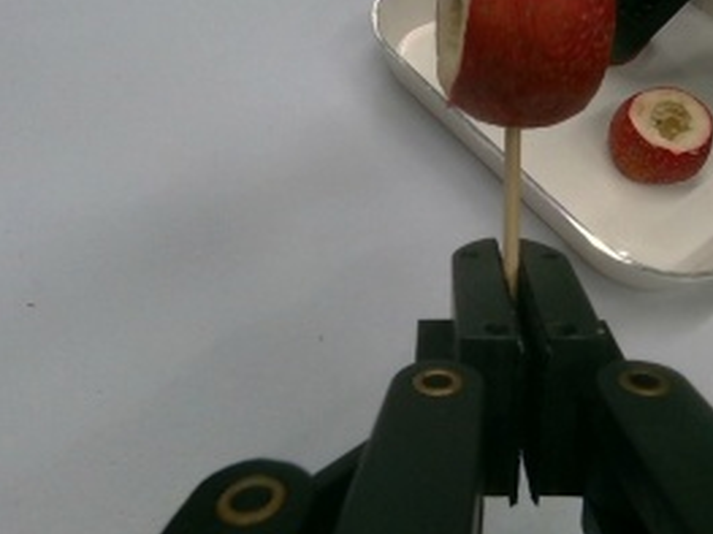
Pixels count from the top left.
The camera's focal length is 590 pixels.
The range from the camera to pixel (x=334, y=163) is 189 mm.
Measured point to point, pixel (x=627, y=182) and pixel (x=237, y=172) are 124 mm apart.
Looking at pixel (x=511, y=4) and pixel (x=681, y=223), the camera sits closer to pixel (x=511, y=4).
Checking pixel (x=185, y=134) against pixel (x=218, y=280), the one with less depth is pixel (x=218, y=280).
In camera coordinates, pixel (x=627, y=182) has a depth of 179 mm.
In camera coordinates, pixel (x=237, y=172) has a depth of 188 mm.
